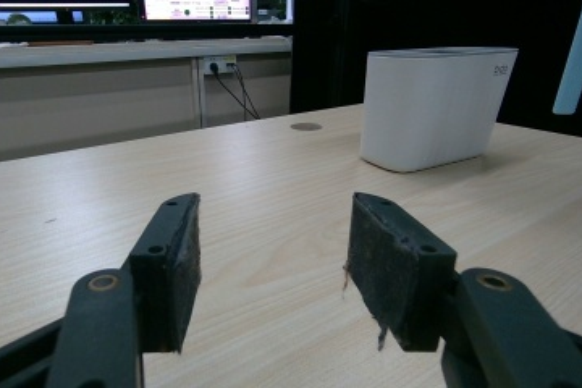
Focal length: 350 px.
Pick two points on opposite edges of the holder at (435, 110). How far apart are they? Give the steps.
Physical span ~ 14.4 cm
Edges: (364, 109), (498, 109)
Span in the image = 498 - 364 = 134 px
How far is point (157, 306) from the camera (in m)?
0.07
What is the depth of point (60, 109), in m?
1.39
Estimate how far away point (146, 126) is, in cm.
159.3
